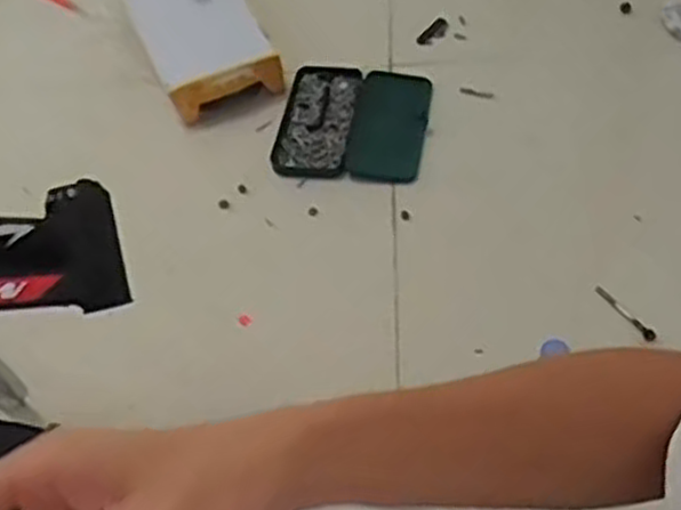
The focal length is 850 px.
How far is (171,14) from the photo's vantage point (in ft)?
4.95

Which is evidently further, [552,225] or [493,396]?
[552,225]

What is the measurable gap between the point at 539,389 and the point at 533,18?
1.29m

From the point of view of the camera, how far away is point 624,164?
136.0 centimetres

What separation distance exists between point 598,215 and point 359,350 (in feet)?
1.41

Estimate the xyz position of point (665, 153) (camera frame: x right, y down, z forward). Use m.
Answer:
(0.529, -0.166, 1.365)

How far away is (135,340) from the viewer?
1.30 m

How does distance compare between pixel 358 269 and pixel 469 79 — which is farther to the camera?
pixel 469 79

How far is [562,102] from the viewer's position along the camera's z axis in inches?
57.33

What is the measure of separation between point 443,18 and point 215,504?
4.613 ft

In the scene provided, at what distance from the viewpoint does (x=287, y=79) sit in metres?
1.53

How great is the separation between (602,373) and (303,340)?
0.92m

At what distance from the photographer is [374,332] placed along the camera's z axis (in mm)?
1251

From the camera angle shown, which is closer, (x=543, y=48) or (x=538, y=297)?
(x=538, y=297)

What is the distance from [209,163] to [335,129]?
0.688ft

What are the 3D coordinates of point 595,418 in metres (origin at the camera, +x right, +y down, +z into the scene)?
(0.114, 0.072, 0.367)

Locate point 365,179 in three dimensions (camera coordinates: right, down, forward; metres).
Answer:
(0.041, -0.118, 1.371)

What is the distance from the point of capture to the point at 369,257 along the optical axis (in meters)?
1.30

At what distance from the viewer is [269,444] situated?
325 mm

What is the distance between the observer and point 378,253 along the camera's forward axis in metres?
1.30

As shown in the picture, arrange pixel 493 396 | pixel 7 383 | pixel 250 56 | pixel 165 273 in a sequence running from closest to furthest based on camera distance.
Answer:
pixel 493 396, pixel 7 383, pixel 165 273, pixel 250 56

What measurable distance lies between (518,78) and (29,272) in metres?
0.95

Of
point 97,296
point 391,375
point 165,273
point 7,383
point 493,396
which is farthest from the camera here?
point 165,273
